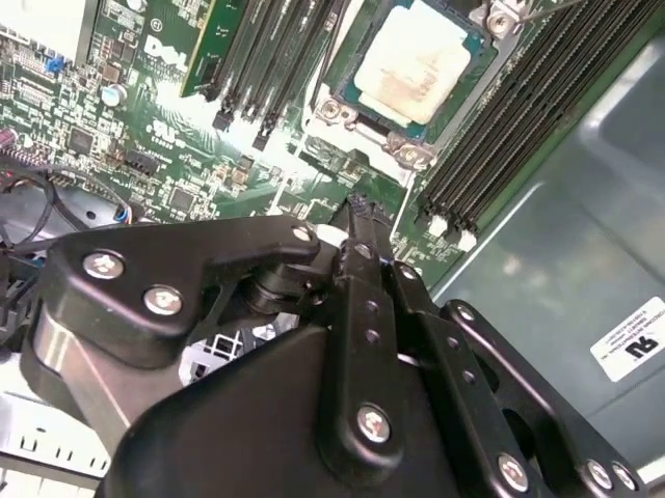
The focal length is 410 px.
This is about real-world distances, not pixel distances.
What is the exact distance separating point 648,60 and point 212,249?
0.218m

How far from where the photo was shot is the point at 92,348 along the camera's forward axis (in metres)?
0.066

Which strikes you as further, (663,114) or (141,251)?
(663,114)

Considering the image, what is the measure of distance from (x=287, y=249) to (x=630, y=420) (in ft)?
0.397

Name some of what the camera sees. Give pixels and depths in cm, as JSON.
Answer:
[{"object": "cpu", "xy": [415, 57], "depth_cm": 18.4}]

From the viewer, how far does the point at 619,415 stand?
5.27 inches

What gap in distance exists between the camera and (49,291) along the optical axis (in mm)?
66

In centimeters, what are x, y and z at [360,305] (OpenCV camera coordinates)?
(0.6, 1.3, 9.1)

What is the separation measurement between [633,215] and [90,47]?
24.7 cm

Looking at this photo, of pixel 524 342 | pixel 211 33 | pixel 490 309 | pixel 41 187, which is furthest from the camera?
pixel 41 187

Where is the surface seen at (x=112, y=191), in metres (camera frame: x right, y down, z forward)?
(-0.114, -0.029, 0.214)

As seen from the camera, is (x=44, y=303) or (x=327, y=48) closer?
(x=44, y=303)

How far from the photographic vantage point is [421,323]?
0.099 metres

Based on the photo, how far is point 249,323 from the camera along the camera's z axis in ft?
0.344

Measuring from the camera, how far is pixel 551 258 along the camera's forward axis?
19.2cm

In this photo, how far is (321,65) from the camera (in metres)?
0.192

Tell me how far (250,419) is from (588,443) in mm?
74

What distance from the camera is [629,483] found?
0.082 meters
